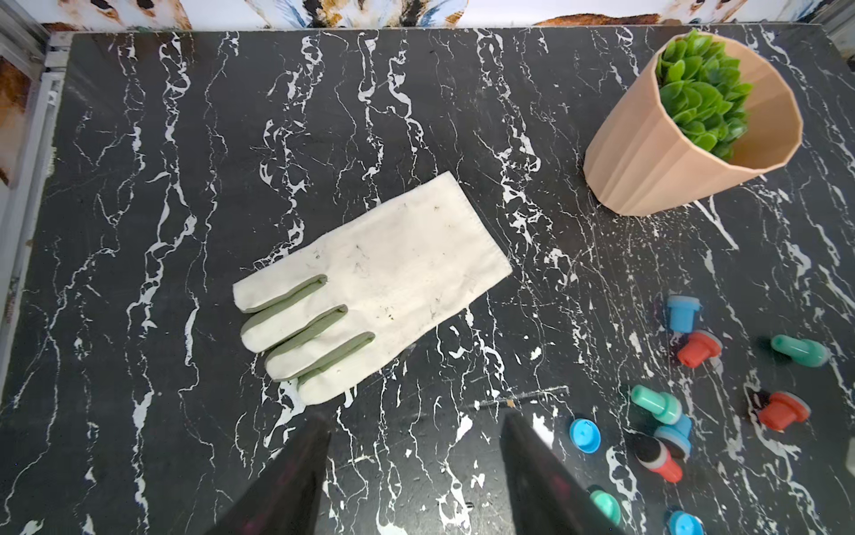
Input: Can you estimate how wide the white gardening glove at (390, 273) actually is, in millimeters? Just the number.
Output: 133
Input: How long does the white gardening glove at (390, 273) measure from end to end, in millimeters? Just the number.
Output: 225
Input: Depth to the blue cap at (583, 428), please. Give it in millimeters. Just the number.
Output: 285
